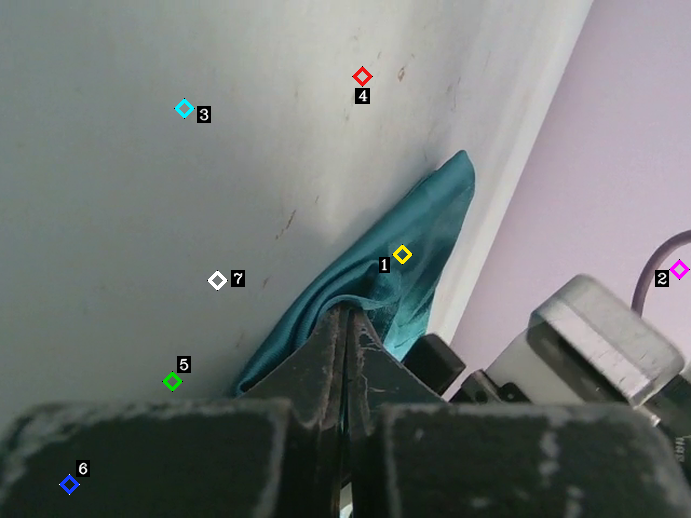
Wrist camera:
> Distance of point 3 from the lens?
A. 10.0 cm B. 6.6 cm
B
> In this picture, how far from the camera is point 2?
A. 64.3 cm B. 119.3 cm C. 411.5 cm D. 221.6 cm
A
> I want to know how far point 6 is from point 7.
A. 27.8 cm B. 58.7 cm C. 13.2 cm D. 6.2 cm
D
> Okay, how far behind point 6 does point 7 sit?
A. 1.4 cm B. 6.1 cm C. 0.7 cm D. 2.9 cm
B
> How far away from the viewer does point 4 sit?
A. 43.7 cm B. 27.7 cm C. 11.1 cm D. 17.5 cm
C
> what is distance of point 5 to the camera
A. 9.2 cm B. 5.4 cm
A
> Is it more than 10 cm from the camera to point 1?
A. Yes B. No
A
